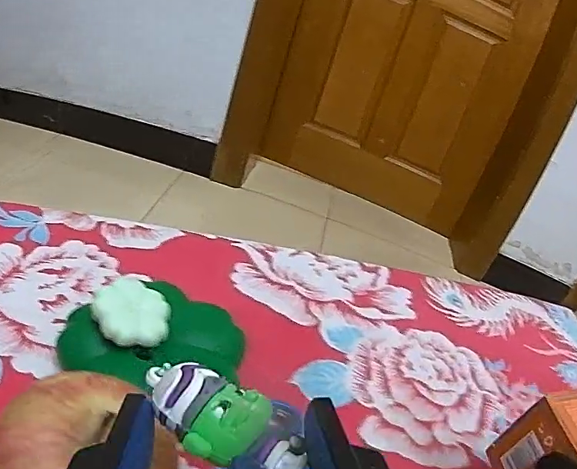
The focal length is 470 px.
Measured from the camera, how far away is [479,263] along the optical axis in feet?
5.007

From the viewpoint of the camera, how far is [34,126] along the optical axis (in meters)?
1.531

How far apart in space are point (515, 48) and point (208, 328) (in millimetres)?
1528

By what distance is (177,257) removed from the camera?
310mm

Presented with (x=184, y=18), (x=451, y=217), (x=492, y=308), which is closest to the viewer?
(x=492, y=308)

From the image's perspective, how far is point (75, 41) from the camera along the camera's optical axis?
1347 millimetres

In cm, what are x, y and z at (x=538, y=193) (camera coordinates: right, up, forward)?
(80.0, 14.8, 136.5)

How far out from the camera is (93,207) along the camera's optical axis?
1257mm

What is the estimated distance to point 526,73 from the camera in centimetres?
137.7

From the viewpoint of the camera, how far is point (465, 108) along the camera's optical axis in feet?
4.922

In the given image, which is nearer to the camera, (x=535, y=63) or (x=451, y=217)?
(x=535, y=63)

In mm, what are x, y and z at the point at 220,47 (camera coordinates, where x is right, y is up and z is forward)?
(-188, 559, 1318)

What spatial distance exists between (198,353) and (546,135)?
1.384 m

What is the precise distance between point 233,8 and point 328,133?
0.588m

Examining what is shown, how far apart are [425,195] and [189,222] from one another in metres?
0.866

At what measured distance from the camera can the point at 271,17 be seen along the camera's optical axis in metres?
1.275

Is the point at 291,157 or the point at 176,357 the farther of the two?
the point at 291,157
